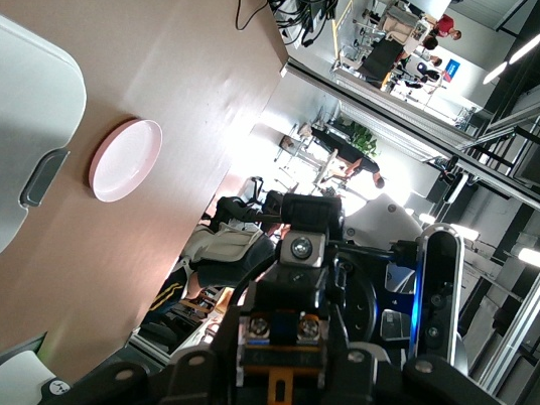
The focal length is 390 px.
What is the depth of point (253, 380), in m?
0.171
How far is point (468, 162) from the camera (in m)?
1.367
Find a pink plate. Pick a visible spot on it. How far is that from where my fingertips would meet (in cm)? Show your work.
Where the fingertips would meet: pixel (284, 326), depth: about 16.4 cm
Pink plate: pixel (125, 157), depth: about 78.0 cm
Ahead = object depth - fingertip depth = 78.0 - 16.4 = 61.6 cm
Right of the fingertips: about -35.7 cm
Down from the fingertips: about -10.6 cm
Total distance = sqrt(ahead^2 + right^2 + down^2) = sqrt(61.6^2 + (-35.7)^2 + (-10.6)^2) = 72.0 cm
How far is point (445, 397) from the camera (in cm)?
9.6
